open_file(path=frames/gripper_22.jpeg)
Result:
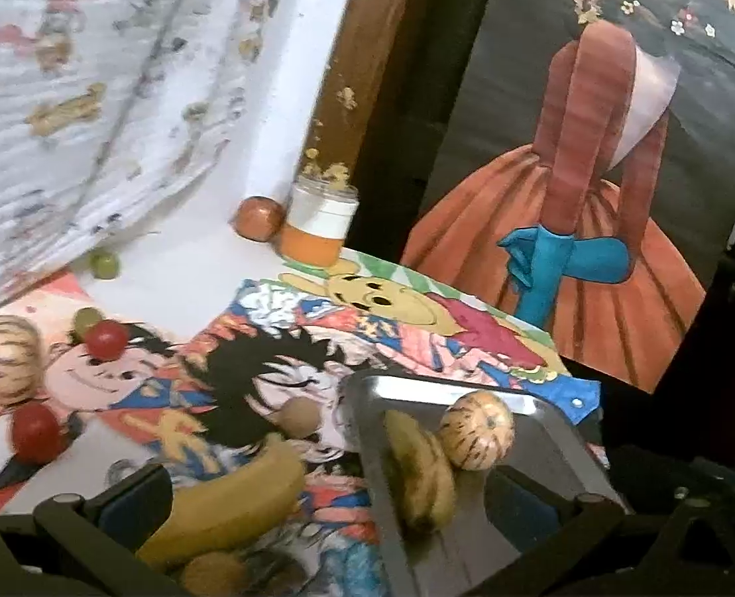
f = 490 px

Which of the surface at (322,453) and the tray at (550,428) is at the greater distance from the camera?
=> tray at (550,428)
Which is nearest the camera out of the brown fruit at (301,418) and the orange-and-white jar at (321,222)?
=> brown fruit
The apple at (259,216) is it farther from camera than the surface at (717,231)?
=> No
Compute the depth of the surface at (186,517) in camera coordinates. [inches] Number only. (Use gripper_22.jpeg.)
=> 6.9
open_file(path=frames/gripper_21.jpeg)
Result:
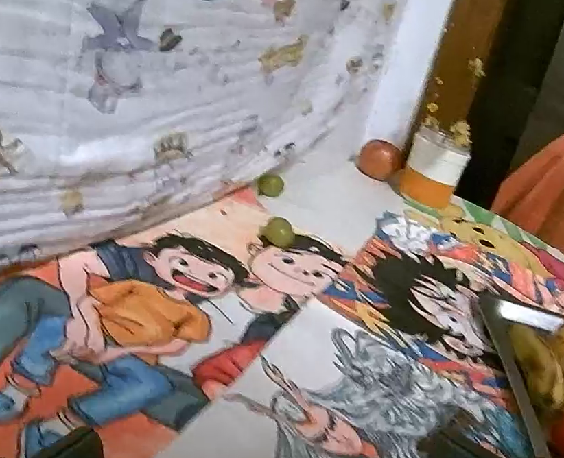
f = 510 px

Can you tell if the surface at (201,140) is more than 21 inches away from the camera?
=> No
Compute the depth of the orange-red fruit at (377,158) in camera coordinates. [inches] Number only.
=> 29.3
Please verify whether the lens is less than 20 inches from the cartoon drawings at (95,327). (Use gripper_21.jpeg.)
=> Yes
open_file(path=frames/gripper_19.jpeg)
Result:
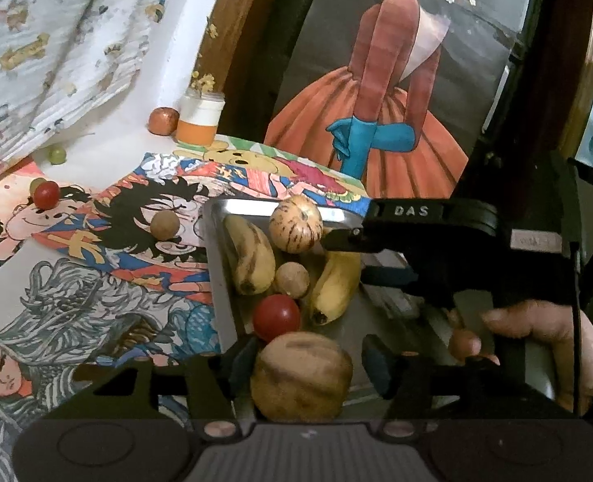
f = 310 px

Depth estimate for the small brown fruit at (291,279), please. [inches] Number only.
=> 8.9
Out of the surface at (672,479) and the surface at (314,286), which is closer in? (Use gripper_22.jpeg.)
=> surface at (672,479)
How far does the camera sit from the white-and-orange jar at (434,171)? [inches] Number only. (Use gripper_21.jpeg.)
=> 27.0
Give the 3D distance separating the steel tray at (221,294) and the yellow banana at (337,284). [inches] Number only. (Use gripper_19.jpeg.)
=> 3.3
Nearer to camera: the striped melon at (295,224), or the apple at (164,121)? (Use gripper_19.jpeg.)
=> striped melon
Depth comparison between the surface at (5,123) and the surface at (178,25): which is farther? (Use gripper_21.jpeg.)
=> surface at (178,25)
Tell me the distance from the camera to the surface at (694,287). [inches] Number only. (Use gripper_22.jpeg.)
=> 32.0
